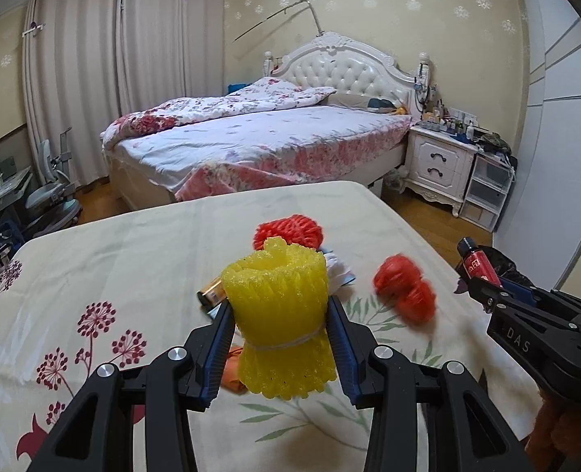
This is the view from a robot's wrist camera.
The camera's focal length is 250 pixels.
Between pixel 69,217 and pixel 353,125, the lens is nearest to pixel 353,125.
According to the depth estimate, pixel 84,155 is 1.86 m from the camera.
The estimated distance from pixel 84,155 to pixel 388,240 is 2.87 m.
